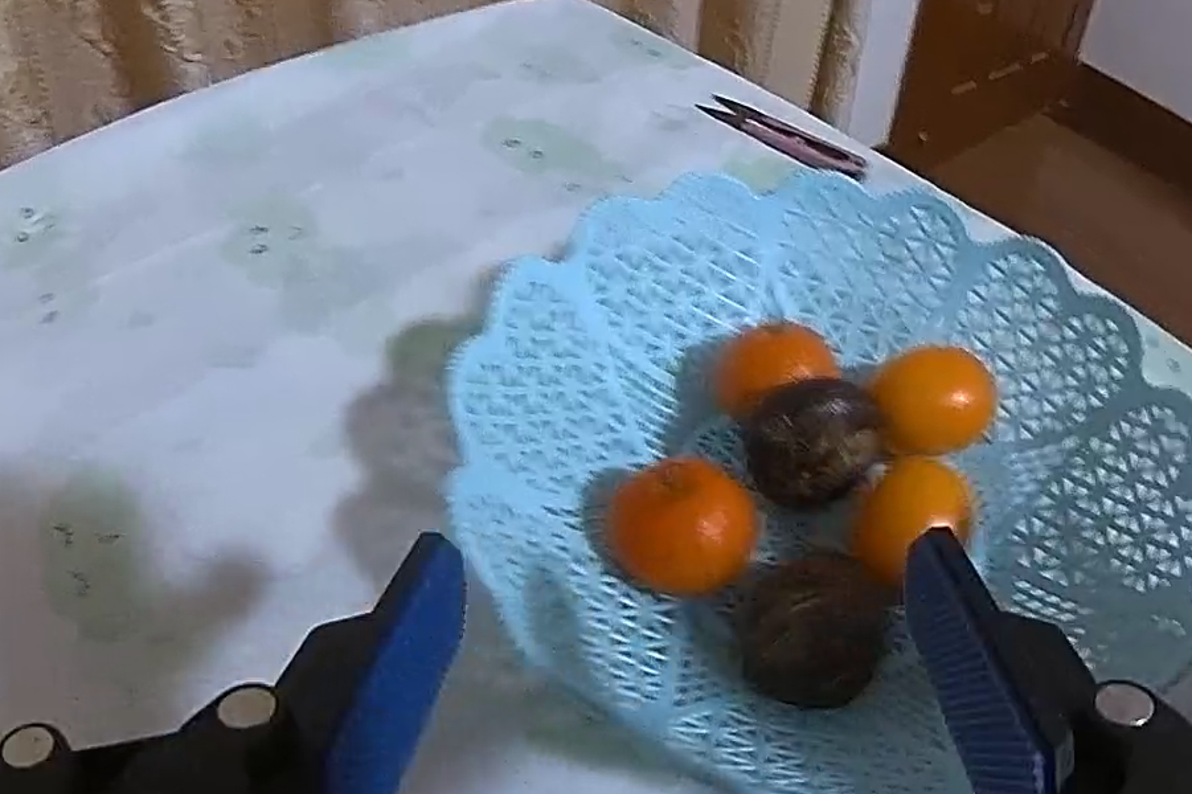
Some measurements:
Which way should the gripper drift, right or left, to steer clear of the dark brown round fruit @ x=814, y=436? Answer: left
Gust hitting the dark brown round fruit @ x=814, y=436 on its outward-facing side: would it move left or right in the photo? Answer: left
